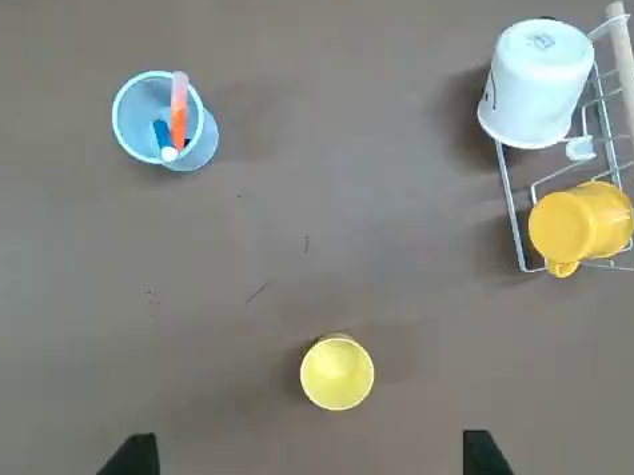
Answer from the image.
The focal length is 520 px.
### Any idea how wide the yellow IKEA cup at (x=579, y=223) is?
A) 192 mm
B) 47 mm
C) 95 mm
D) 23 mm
C

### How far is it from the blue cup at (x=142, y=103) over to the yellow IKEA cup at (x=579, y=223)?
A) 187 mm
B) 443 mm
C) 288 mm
B

